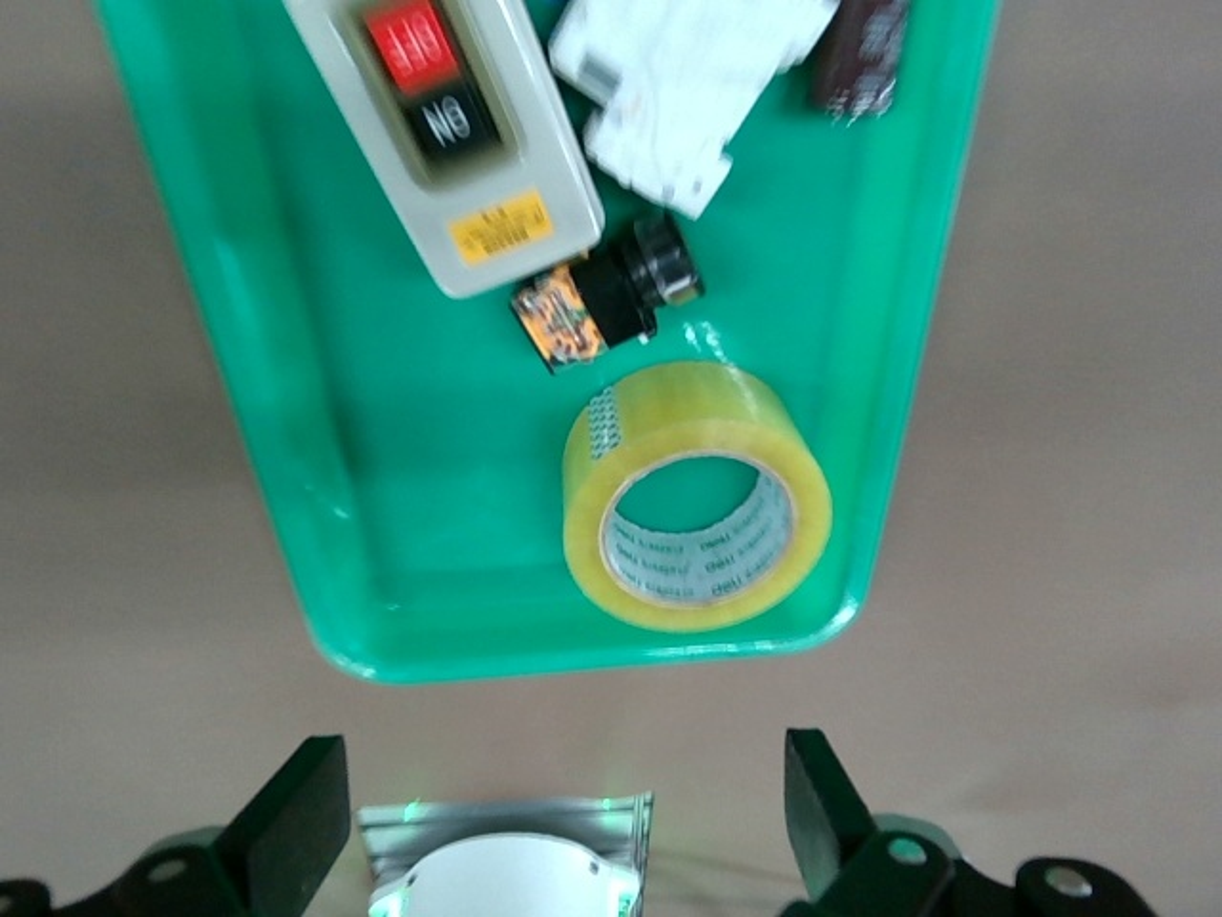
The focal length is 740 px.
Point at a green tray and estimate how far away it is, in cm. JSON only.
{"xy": [405, 421], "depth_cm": 31.7}
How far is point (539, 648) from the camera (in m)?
0.368
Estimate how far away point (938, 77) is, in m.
0.239
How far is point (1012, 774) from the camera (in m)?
0.516
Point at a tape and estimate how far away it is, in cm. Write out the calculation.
Location: (715, 577)
Endpoints: (697, 363), (697, 629)
Apparent size = 629 - 363 = 266 px
Real size ≈ 11.9 cm
Distance = focal length * real size / apparent size = 740 * 11.9 / 266 = 33.1 cm
